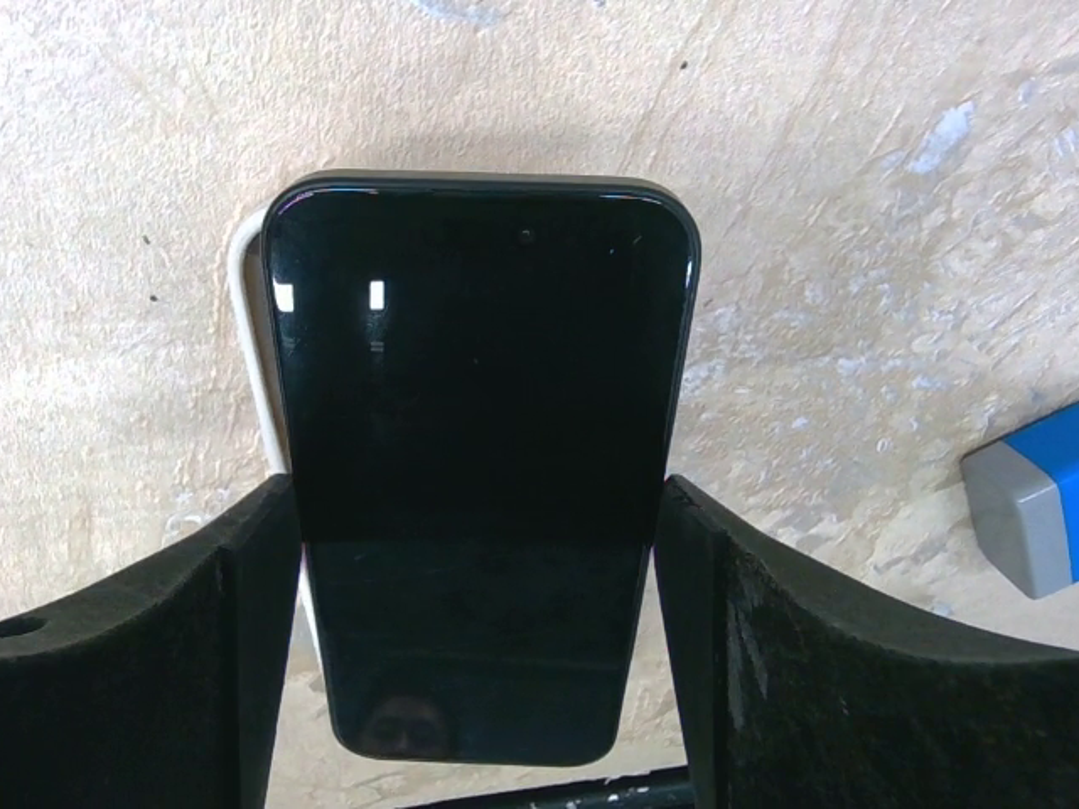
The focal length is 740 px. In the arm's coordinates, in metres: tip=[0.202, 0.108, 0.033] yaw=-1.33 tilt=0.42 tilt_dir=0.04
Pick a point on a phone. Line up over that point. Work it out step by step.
Phone: pixel (483, 302)
Spot straight below the gripper: (481, 491)
Offset right in the image: about 0.000 m
Offset up in the image: about 0.042 m
Image right, in the arm's axes = (cos(yaw), sin(yaw)) = (cos(-1.33), sin(-1.33)) = (0.238, -0.971)
Image up, in the arm's axes = (-sin(yaw), cos(yaw)) = (0.971, 0.238)
Move = offset right * image right + offset up * image up = 0.000 * (0.238, -0.971) + 0.042 * (0.971, 0.238) = (0.041, 0.010) m
Goal = tip + move = (0.202, 0.108) + (0.041, 0.010) = (0.243, 0.118) m
Distance to move = sqrt(0.041^2 + 0.010^2) = 0.042 m
Lined up already (within 0.02 m)? 0.042 >= 0.02, so no
